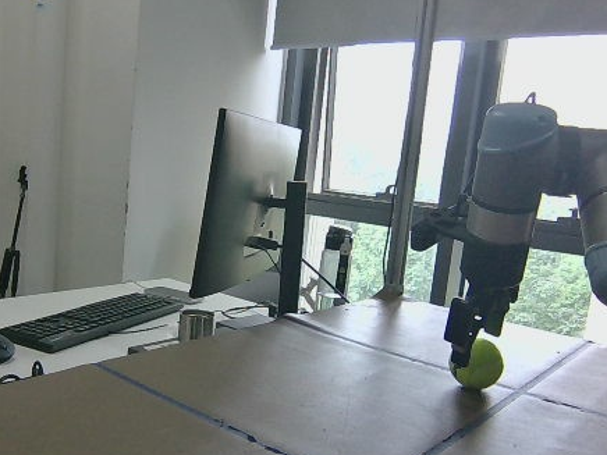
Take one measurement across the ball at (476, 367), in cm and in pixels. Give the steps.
Real size ≈ 6.6 cm
Edge pixels: (459, 383), (498, 349)
Apparent size = √((498 - 459)² + (383 - 349)²) = 52 px
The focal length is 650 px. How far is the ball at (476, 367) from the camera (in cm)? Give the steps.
Depth = focal length · real size / apparent size = 650 · 6.6 / 52 = 82.5 cm
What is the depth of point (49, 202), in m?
2.712
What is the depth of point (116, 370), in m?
0.811
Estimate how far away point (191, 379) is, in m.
0.805
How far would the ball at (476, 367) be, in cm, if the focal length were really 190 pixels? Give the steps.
Depth = focal length · real size / apparent size = 190 · 6.6 / 52 = 24.1 cm
